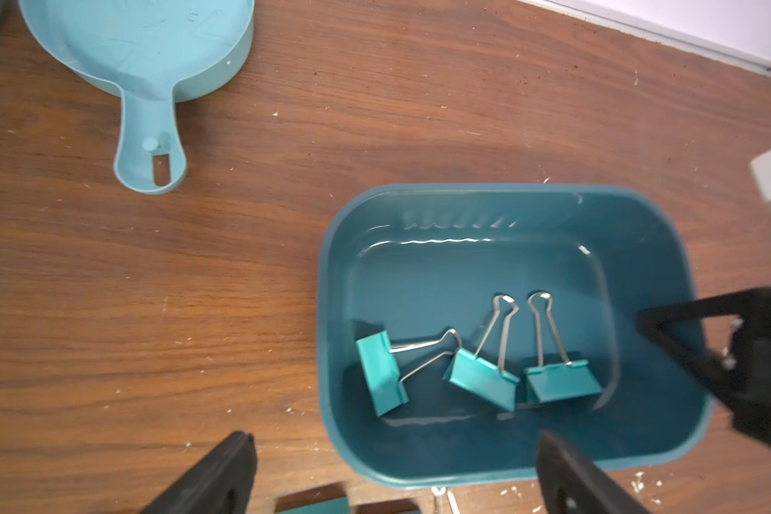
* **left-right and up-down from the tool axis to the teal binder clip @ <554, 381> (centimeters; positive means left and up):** [-13.5, -10.7]
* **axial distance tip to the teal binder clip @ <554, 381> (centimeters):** 11.9
